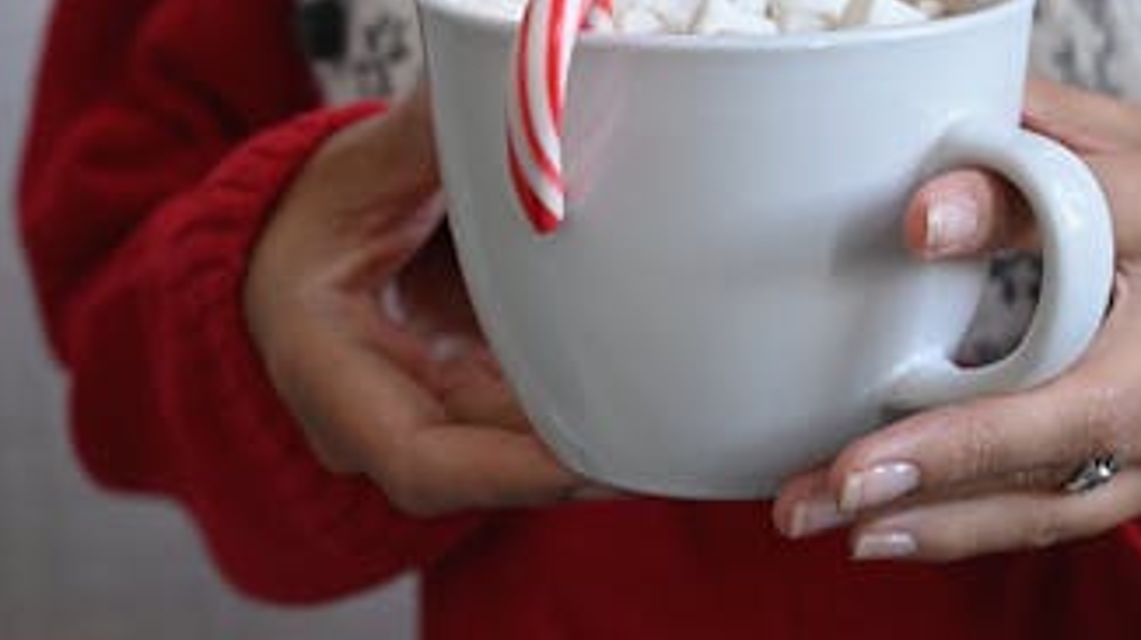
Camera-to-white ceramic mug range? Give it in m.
0.629
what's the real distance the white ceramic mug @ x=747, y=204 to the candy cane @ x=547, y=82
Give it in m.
0.050
